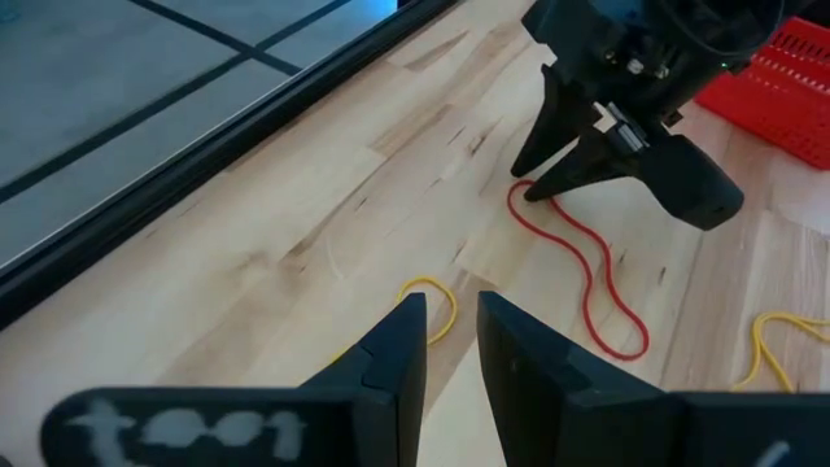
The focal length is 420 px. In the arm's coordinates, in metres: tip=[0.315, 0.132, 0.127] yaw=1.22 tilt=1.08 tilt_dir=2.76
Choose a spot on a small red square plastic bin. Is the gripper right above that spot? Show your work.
Small red square plastic bin: at (770, 99)
Spot straight below the gripper: (424, 452)
Gap right in the image: about 0.286 m
Gap up in the image: about 0.257 m
Image right, in the arm's axes = (cos(yaw), sin(yaw)) = (cos(1.22), sin(1.22)) = (0.344, 0.939)
Image up, in the arm's axes = (-sin(yaw), cos(yaw)) = (-0.939, 0.344)
Move = gap right * image right + gap up * image up = 0.286 * (0.344, 0.939) + 0.257 * (-0.939, 0.344) = (-0.143, 0.357) m
New position = tip + move = (0.315, 0.132) + (-0.143, 0.357) = (0.172, 0.489) m
Length of the move = sqrt((-0.143)^2 + 0.357^2) = 0.385 m
Lined up (within 0.02 m)? 0.385 >= 0.02, so no
